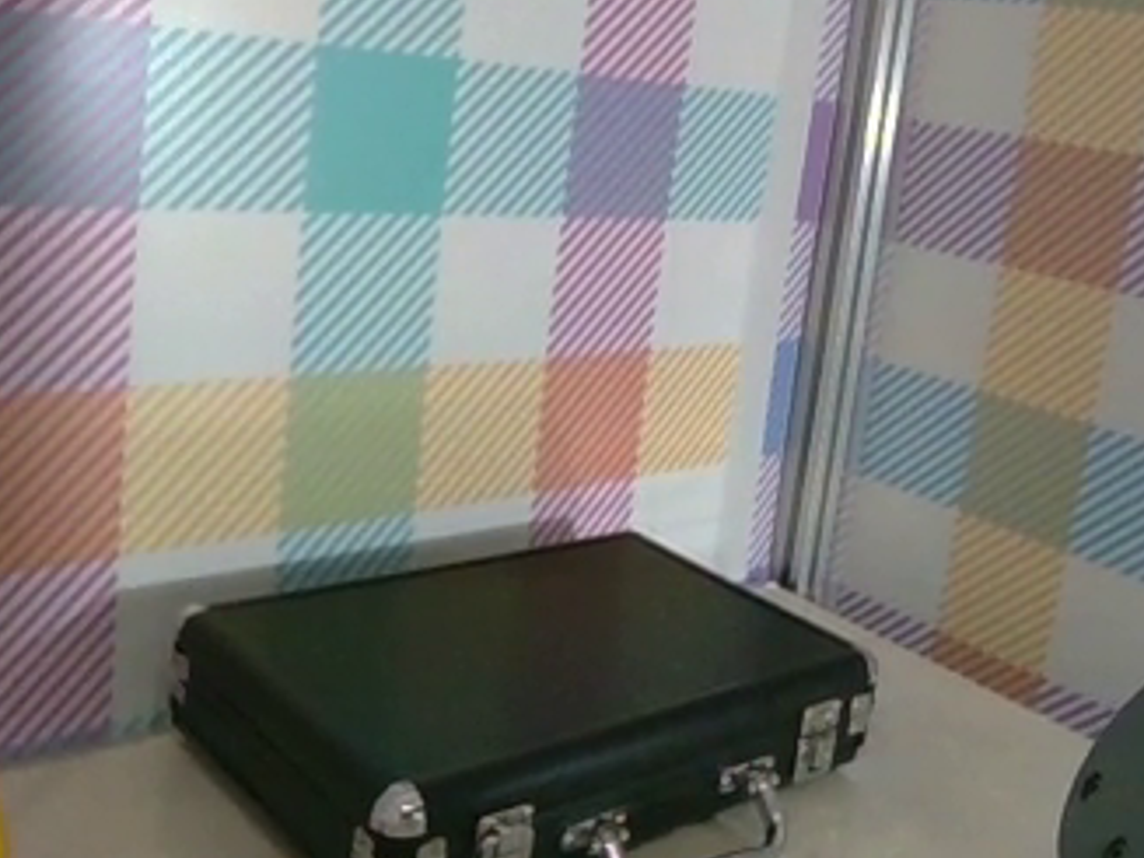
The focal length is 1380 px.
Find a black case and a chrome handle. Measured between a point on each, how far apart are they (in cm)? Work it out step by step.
Black case: at (481, 726), depth ~ 58.3 cm
Chrome handle: at (606, 842), depth ~ 58.3 cm
Gap in the image plane ~ 7.3 cm
Depth gap = 58.3 - 58.3 = 0.0 cm
Distance = sqrt(gap in the image plane**2 + depth gap**2) = sqrt(7.3**2 + 0.0**2) = 7.3 cm
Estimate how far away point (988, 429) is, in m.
0.947
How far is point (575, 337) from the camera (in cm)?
86.5
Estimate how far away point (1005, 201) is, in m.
0.932
